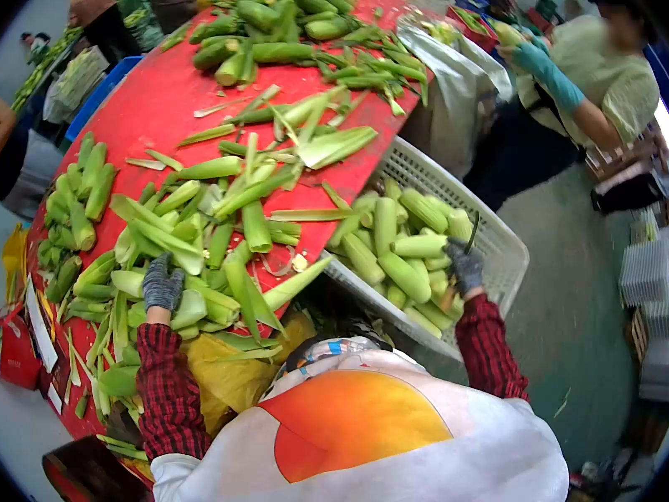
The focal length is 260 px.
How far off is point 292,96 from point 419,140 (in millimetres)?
660

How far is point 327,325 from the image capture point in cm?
123.9

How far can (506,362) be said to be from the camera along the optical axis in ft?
1.061

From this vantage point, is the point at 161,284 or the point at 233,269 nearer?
the point at 161,284

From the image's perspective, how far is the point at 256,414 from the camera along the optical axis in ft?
0.727

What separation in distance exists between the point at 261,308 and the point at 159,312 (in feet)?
0.655

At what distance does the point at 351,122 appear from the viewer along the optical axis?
0.612 metres

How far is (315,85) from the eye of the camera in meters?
0.631

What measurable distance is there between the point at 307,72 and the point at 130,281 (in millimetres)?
759

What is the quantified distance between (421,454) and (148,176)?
2.712 feet

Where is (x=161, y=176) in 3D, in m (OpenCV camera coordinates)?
(-0.474, -0.204, 0.570)

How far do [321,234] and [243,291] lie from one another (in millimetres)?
204

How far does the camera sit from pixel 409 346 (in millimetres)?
1324

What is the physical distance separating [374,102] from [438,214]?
15.18 inches

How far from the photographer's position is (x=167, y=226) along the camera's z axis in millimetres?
482

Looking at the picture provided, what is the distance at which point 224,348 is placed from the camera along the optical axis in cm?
46.1

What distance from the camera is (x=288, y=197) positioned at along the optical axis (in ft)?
1.858

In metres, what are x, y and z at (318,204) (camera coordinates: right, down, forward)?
(-0.035, -0.103, 0.558)

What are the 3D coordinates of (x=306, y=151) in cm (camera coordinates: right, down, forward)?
(-6.5, -22.9, 55.6)
